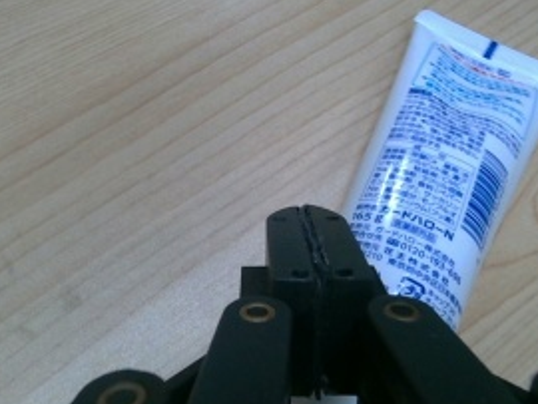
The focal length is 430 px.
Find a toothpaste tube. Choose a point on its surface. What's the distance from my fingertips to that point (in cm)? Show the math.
Where the fingertips would meet: at (294, 247), depth: about 11.4 cm
Toothpaste tube: at (475, 92), depth: about 14.8 cm
Ahead = object depth - fingertip depth = 14.8 - 11.4 = 3.4 cm
Right of the fingertips: about 6.6 cm
Down from the fingertips: about -5.1 cm
Distance = sqrt(ahead^2 + right^2 + down^2) = sqrt(3.4^2 + 6.6^2 + (-5.1)^2) = 9.0 cm
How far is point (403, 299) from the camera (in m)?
0.076
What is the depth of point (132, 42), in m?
0.173
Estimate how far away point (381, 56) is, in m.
0.173
